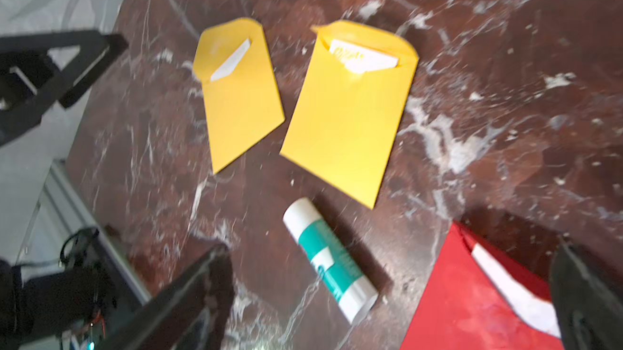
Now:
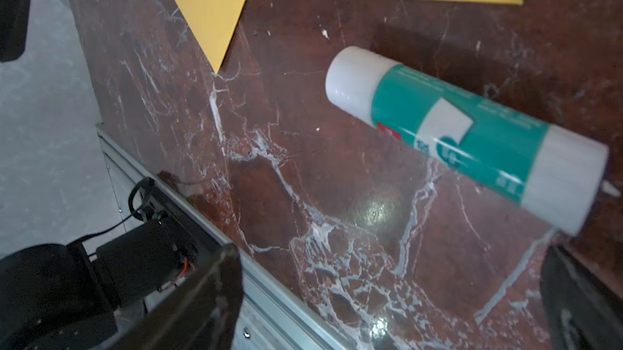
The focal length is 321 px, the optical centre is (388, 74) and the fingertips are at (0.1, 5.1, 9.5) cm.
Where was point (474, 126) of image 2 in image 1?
[333, 265]
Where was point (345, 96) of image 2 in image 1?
[291, 224]
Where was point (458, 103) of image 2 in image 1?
[332, 252]
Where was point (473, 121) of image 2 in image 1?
[334, 263]
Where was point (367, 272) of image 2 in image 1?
[261, 338]
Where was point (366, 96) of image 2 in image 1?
[300, 228]
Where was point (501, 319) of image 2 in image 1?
out of view
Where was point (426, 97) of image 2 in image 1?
[322, 243]
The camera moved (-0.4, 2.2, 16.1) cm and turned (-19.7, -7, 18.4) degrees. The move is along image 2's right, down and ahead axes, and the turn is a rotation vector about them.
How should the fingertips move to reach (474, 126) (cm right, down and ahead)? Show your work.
In image 1: (333, 265)
Lens distortion: small, but non-square pixels can throw off triangulation
Depth: about 8.9 cm
Right of the camera = (x - centre x) * depth / focal length = (474 - 388) * 8.9 / 321 = 2.4 cm
Down from the camera = (y - centre y) * depth / focal length = (126 - 74) * 8.9 / 321 = 1.4 cm
From the fingertips = (right, down, depth) - fingertips = (2.4, 1.4, 8.9) - (0.1, 5.1, 9.5) = (2.3, -3.7, -0.6) cm
Between the fingers? no
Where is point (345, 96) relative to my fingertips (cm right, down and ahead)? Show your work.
In image 1: (291, 224)
Lens distortion: small, but non-square pixels can throw off triangulation
Depth: about 11.4 cm
Right of the camera = (x - centre x) * depth / focal length = (345 - 388) * 11.4 / 321 = -1.5 cm
Down from the camera = (y - centre y) * depth / focal length = (96 - 74) * 11.4 / 321 = 0.8 cm
From the fingertips = (right, down, depth) - fingertips = (-1.5, 0.8, 11.4) - (0.1, 5.1, 9.5) = (-1.6, -4.3, 1.9) cm
Between the fingers? no
